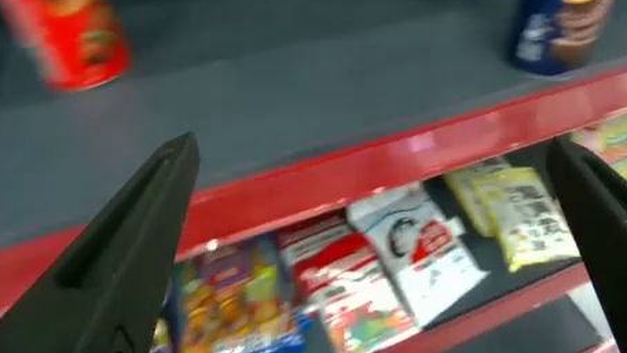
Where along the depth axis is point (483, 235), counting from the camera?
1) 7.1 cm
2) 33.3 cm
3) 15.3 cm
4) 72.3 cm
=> 4) 72.3 cm
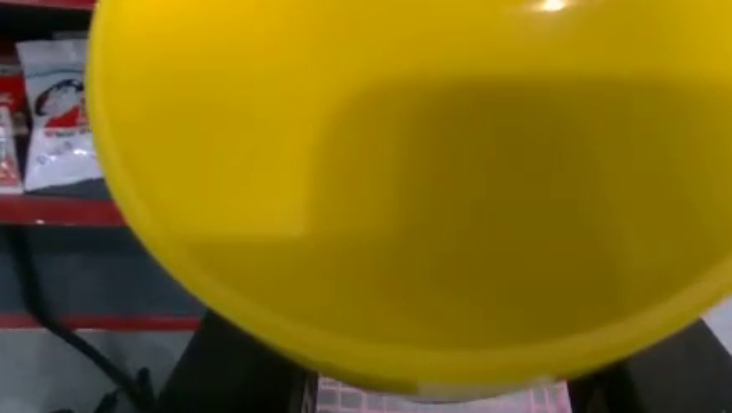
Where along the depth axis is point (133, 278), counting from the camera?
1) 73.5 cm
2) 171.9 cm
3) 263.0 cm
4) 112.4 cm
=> 4) 112.4 cm
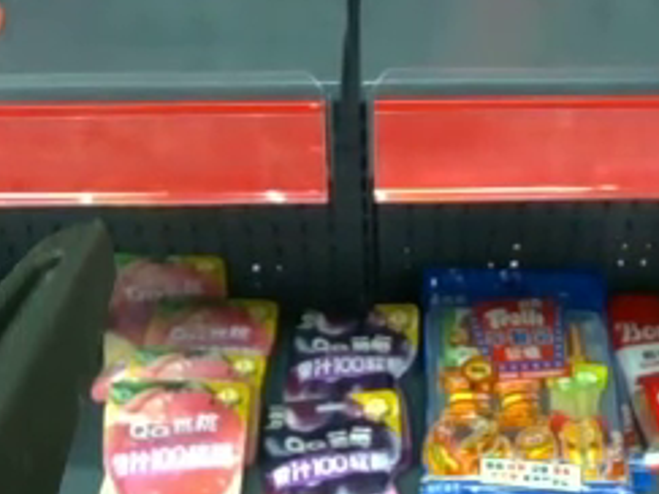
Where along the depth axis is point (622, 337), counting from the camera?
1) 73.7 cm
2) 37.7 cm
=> 1) 73.7 cm
